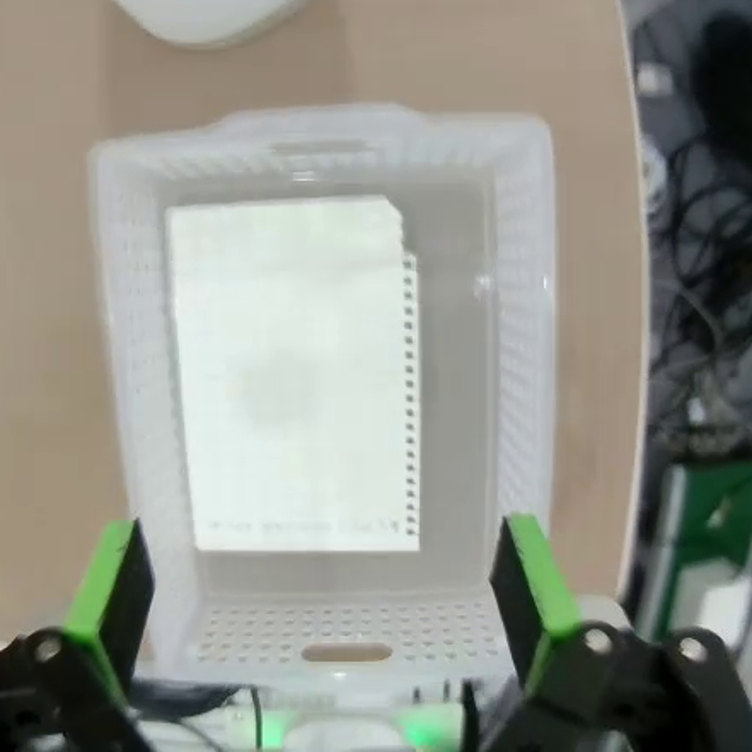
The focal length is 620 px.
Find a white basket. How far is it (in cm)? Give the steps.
Pixel: (125, 362)
Endpoints: (116, 404), (553, 404)
Size in pixels = 553 - 116 = 437 px
Physical size ≈ 21.2 cm
Depth = focal length × physical size / size in pixels = 620 × 21.2 / 437 = 30.1 cm
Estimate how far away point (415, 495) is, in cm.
36.9
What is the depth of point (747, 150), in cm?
106.4
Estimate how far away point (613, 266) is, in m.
0.344
